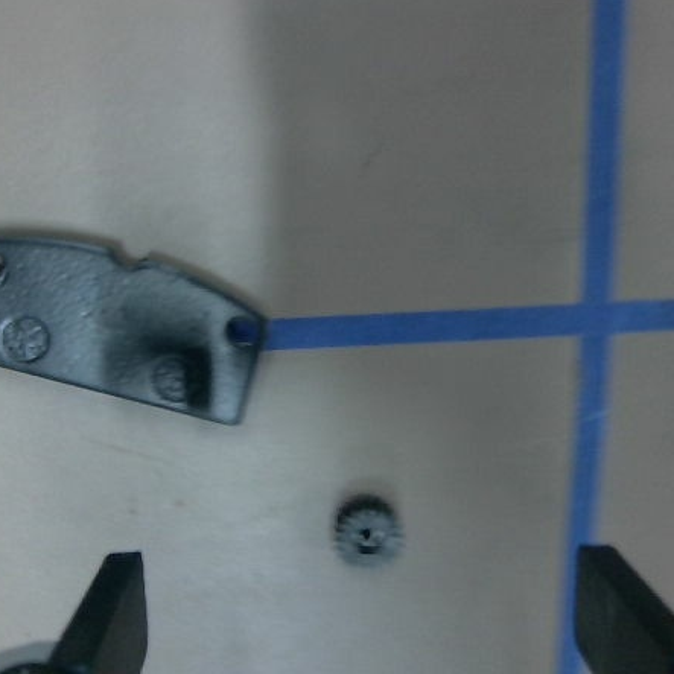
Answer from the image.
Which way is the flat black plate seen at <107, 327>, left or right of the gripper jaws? left
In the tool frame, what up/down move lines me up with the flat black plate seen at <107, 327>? up 0.047 m
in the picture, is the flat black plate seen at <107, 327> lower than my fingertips no
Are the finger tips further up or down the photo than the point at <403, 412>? down
